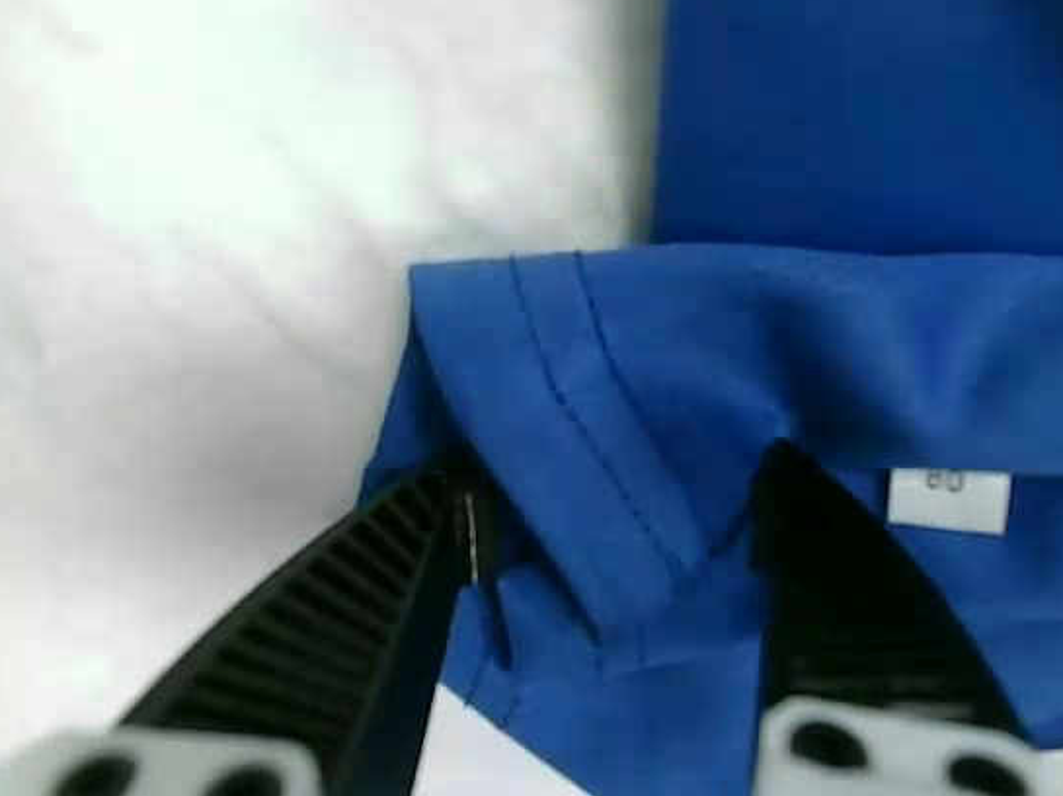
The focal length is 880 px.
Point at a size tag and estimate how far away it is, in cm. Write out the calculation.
Location: (946, 490)
Opposite edges: (888, 493), (1008, 505)
Size in pixels = √((1008 - 888)² + (505 - 493)²) = 121 px
Actual size ≈ 1.8 cm
Distance from the camera = focal length × actual size / size in pixels = 880 × 1.8 / 121 = 13.1 cm
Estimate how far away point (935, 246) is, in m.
0.115
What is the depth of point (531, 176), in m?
0.113
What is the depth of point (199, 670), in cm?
8.7
